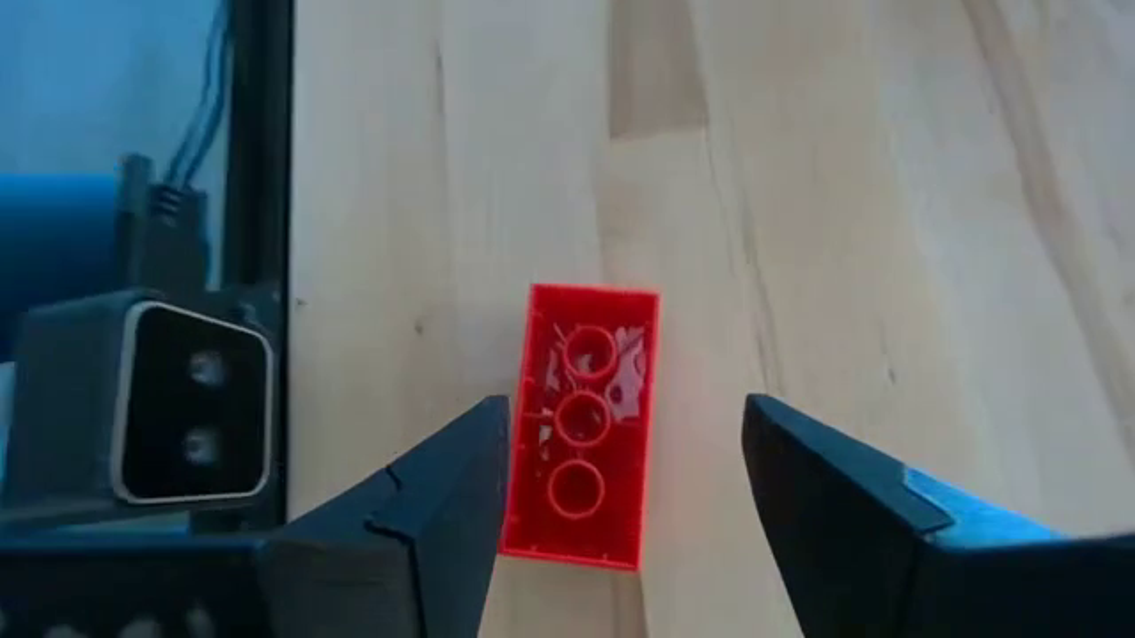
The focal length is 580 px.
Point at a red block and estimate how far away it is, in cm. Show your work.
Pixel: (580, 422)
Endpoints: (569, 563), (592, 287)
Size in pixels = √((592 − 569)² + (563 − 287)²) = 277 px
Real size ≈ 6.3 cm
Depth = focal length × real size ÷ size in pixels = 580 × 6.3 ÷ 277 = 13.2 cm
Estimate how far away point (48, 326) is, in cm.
11.6
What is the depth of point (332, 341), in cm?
16.7
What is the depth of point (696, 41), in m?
0.182
